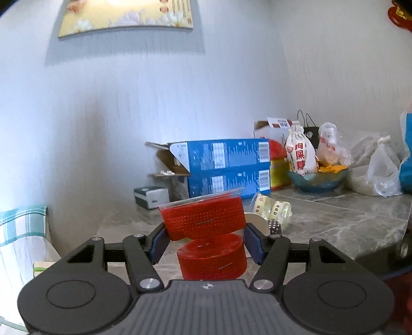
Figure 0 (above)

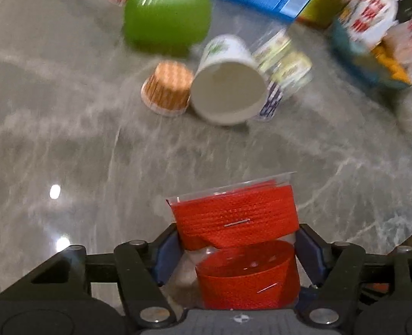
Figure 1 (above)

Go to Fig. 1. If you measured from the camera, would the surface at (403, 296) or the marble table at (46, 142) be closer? The surface at (403, 296).
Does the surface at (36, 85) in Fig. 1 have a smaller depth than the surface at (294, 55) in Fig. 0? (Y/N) Y.
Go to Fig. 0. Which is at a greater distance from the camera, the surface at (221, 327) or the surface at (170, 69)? The surface at (170, 69).
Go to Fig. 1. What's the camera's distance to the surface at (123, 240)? 17.5 centimetres.
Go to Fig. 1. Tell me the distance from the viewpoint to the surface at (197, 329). 5.6 centimetres.
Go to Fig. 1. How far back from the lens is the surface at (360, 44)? 46.1 centimetres.
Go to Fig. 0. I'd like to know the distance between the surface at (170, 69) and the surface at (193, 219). 80.6 centimetres.
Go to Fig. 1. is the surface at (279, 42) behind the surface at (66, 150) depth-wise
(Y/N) Y.
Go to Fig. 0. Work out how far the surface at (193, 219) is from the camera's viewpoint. 12.9 centimetres.
